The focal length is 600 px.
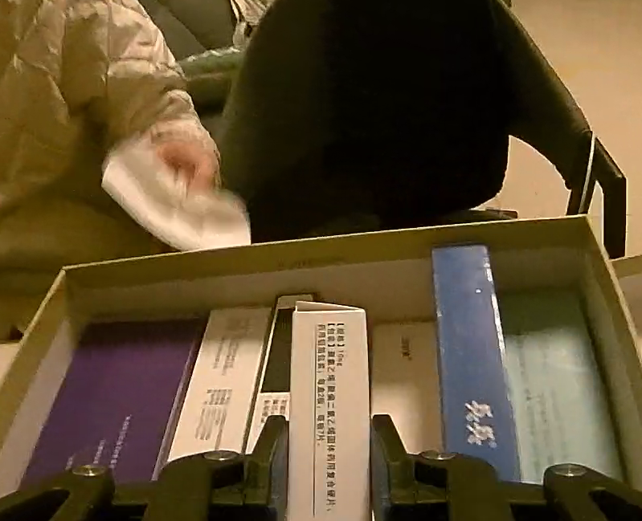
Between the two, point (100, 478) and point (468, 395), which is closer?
point (100, 478)

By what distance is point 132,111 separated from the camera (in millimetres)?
616

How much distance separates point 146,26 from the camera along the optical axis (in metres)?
0.62

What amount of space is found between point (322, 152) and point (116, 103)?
32.0 centimetres

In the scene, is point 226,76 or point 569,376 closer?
point 569,376

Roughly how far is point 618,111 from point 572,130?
143.5cm

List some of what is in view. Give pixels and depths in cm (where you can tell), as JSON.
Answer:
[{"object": "open beige storage box", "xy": [628, 343], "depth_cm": 18.6}, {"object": "blue box", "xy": [472, 359], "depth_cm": 18.6}, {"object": "dark chair", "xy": [379, 78], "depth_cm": 77.5}, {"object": "purple box", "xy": [118, 399], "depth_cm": 23.6}, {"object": "slim white medicine box", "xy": [330, 439]}, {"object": "white cloth", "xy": [178, 206]}]

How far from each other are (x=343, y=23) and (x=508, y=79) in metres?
0.23

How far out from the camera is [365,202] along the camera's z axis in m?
0.88

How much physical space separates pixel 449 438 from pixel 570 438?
52 millimetres

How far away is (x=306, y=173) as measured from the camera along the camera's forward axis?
0.84 m

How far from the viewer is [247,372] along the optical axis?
0.23 m

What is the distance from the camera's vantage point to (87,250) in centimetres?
65.9

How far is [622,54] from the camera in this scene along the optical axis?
2.20 m

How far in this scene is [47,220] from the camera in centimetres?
63.5

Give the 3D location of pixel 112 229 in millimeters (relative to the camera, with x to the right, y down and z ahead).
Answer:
(-249, -38, 687)

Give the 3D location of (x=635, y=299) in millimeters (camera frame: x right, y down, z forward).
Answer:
(177, 20, 305)

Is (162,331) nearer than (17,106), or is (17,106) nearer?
(162,331)
